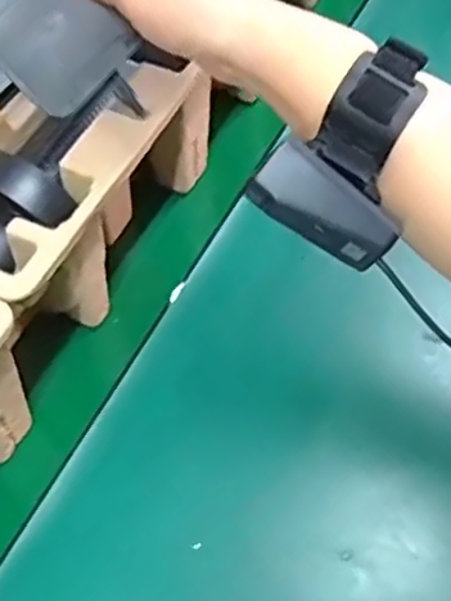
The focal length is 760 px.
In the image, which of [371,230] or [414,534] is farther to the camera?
[414,534]

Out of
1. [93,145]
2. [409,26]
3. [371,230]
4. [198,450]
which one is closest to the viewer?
[371,230]

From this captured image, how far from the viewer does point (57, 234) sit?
0.397 m

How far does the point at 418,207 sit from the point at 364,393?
151 mm

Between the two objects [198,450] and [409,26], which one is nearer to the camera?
[198,450]

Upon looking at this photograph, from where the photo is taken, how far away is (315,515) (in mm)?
463

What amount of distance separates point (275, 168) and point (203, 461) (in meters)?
0.200

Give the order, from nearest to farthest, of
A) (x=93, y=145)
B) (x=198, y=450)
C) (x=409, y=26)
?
(x=93, y=145) → (x=198, y=450) → (x=409, y=26)

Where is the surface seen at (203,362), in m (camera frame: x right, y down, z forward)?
(-0.014, 0.040, 0.484)

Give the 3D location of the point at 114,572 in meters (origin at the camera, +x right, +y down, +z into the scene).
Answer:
(-0.065, 0.159, 0.435)

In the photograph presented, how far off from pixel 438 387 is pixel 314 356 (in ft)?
0.259

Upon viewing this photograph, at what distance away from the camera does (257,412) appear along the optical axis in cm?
48.0

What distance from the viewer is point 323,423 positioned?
47.6 centimetres

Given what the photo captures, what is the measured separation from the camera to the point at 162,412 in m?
0.475

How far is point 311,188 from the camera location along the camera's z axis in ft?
1.171

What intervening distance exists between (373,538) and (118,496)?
15.8 cm

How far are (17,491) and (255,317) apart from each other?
0.599 ft

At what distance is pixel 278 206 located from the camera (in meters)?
0.360

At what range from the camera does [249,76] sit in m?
0.378

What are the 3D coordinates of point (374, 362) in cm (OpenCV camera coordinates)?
(9.3, 3.9, 47.2)

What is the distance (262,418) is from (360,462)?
0.221 ft

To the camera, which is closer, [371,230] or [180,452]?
[371,230]

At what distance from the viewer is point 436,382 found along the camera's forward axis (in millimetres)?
459
